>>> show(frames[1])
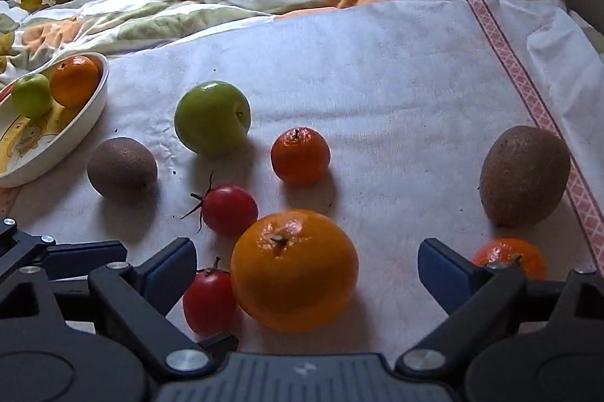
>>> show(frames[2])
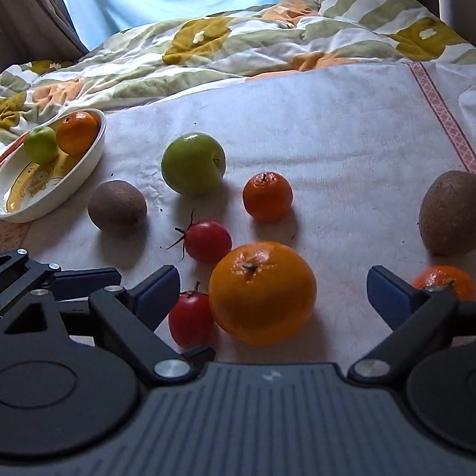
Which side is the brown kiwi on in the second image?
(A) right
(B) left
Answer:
A
